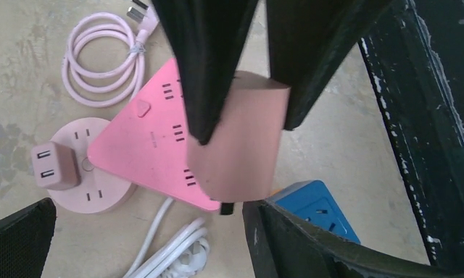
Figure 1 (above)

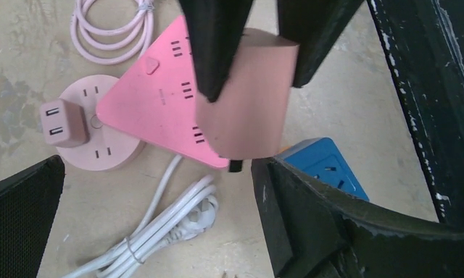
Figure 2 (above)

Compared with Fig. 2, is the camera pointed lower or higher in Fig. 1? higher
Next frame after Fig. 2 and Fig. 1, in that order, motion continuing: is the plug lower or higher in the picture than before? lower
